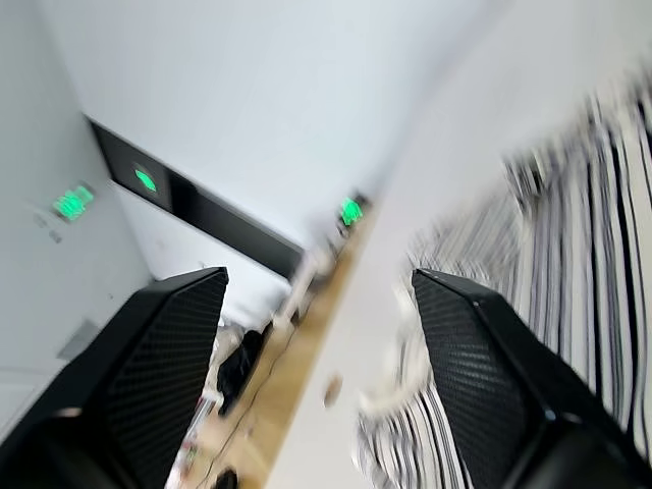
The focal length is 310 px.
Query: Can you tell if the spot at 467,332 is more than 2.8 centimeters away from the camera? Write 1 for yes and 0 for no.
Result: 1
Query: Determine whether the spot at 165,346 is positioned at a distance of less than 20 centimeters from the camera. Write 1 for yes and 0 for no.
Result: 1
Query: From the camera's point of view, which is nearer: the spot at 548,268 or the spot at 189,286?
Result: spot at 189,286
Query: Calculate the distance from the spot at 198,291 to the spot at 593,119. (Unit: centimeters)
Result: 35
